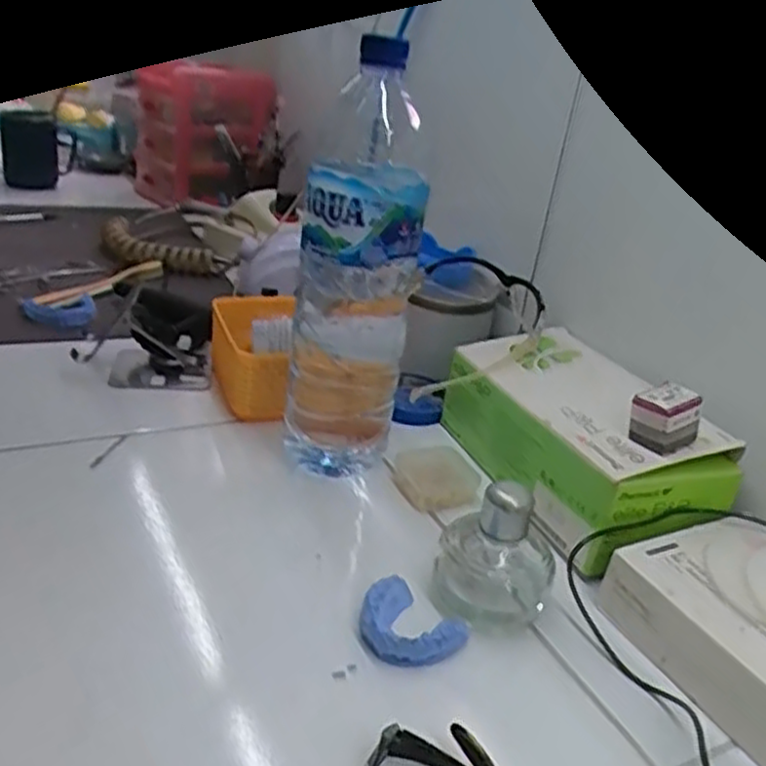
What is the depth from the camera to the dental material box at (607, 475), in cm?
60.8
